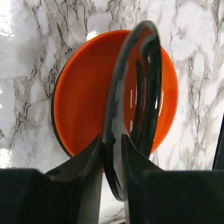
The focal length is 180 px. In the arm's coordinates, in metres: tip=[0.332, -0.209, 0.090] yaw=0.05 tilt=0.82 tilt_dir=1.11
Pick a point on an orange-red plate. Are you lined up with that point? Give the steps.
Orange-red plate: pixel (87, 89)
Spot straight below the gripper: (91, 125)
Error right in the picture ≈ -0.004 m
Error up in the picture ≈ 0.037 m
Picture right, in the arm's axes = (cos(yaw), sin(yaw)) = (cos(0.05), sin(0.05)) = (0.999, 0.050)
Picture up, in the arm's axes = (-sin(yaw), cos(yaw)) = (-0.050, 0.999)
Move = error right × picture right + error up × picture up = -0.004 × (0.999, 0.050) + 0.037 × (-0.050, 0.999) = (-0.006, 0.037) m
Goal = tip + move = (0.332, -0.209) + (-0.006, 0.037) = (0.326, -0.172) m
Length of the move = √((-0.006)² + 0.037²) = 0.037 m
Lined up (within 0.02 m)? 0.037 ≥ 0.02, so no
